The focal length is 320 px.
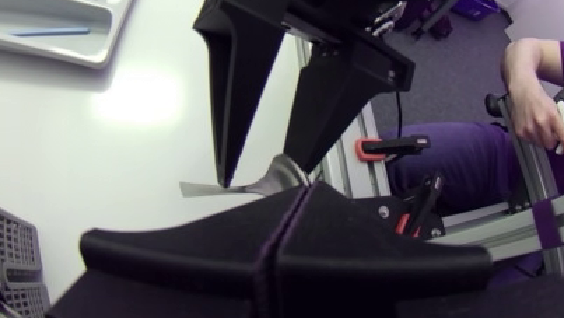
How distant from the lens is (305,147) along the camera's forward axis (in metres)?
0.16

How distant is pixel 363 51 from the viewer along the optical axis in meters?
0.15

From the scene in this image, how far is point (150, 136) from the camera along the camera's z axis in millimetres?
343

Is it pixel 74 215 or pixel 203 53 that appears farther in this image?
pixel 203 53

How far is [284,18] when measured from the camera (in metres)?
0.14

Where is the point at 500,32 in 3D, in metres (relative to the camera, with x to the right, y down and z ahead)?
(2.299, -1.267, 2.573)

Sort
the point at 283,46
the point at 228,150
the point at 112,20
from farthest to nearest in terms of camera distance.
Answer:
the point at 283,46, the point at 112,20, the point at 228,150

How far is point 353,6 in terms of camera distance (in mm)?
132

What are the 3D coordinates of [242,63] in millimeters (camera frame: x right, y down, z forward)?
(-16, -38, 124)

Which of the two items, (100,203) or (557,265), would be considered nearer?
(100,203)

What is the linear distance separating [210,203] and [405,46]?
5.991 feet

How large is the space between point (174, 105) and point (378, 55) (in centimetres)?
27.7

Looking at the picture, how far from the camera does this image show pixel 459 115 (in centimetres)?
174.4

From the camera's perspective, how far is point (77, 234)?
0.28m

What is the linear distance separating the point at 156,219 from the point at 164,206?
0.02 m

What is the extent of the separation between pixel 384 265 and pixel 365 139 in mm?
360

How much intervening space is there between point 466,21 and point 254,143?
2.82 meters

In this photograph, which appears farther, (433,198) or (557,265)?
(557,265)

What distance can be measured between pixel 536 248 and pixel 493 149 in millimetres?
647

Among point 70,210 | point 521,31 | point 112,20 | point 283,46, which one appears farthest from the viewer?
point 521,31

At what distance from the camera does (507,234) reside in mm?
176

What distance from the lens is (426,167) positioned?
66.7 cm

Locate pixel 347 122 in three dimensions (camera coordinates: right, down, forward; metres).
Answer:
(0.033, -0.018, 0.157)
